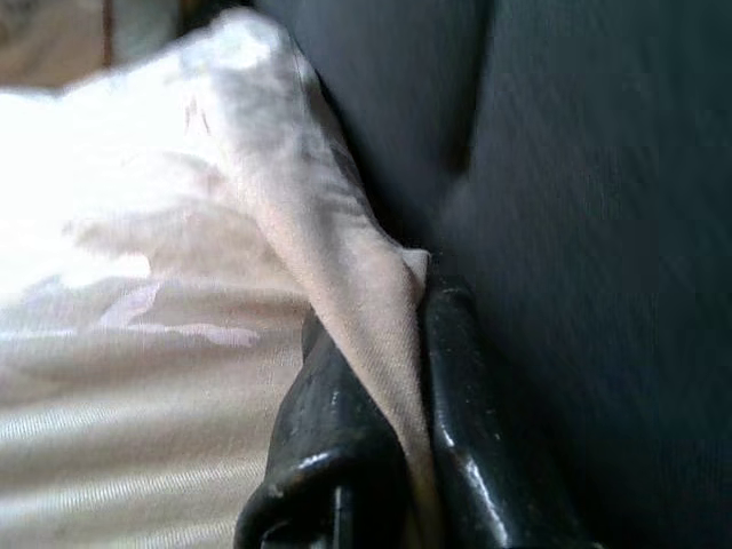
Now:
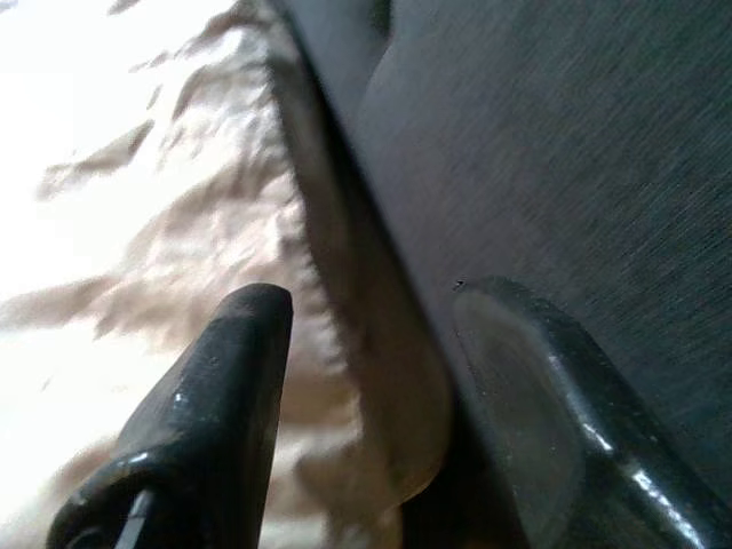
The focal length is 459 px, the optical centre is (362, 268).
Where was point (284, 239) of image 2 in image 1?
hidden
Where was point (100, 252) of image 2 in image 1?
hidden
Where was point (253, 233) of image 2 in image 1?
hidden
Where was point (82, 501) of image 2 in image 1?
on the gripper
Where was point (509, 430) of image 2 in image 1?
on the gripper
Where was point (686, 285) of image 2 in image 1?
on the gripper
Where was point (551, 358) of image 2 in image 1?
on the gripper
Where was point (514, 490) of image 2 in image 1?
on the gripper
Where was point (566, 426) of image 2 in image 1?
on the gripper
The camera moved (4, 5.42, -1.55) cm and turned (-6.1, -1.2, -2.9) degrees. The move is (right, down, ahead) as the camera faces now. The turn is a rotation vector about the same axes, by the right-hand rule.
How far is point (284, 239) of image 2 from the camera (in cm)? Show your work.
Same point in image 1: hidden, so can't triangulate
Depth ≈ 22.7 cm
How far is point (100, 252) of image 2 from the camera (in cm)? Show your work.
Same point in image 1: hidden, so can't triangulate
Depth ≈ 22.2 cm
